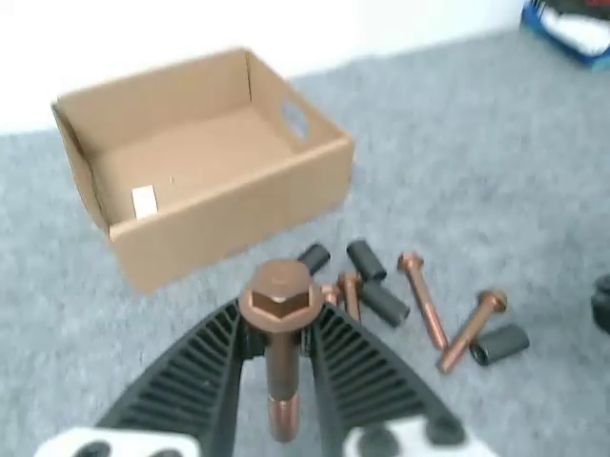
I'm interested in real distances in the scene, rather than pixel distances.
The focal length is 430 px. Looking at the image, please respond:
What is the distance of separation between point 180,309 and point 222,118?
233mm

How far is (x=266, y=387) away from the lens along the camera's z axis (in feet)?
0.772

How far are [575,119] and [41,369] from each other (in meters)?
0.483

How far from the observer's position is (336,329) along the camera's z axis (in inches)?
4.25

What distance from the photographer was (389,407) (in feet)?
0.267

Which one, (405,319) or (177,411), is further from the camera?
(405,319)

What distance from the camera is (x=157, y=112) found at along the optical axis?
38.6 cm

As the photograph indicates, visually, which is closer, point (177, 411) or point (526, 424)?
point (177, 411)

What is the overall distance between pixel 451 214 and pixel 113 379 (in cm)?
25.2

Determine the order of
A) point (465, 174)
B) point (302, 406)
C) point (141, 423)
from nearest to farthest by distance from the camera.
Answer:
point (141, 423), point (302, 406), point (465, 174)

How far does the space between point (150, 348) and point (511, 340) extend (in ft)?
0.699

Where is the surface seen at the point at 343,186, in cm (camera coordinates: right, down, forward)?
(3.5, -3.0, 32.0)

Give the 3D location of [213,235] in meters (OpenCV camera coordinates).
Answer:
(-0.053, 0.006, 0.275)

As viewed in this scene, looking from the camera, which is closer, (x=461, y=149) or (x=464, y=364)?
(x=464, y=364)

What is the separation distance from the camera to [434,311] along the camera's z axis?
0.273 metres

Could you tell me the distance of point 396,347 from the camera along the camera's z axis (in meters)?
0.264

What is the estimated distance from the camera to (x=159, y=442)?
7.2 cm

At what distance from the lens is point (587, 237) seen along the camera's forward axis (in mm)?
342

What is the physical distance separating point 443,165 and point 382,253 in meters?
0.109

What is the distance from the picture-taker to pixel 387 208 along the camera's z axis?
0.321m

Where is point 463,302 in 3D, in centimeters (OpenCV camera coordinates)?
(11.2, 5.1, 29.0)

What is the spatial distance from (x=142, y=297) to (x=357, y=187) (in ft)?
0.560

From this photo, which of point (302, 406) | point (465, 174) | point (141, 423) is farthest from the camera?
point (465, 174)
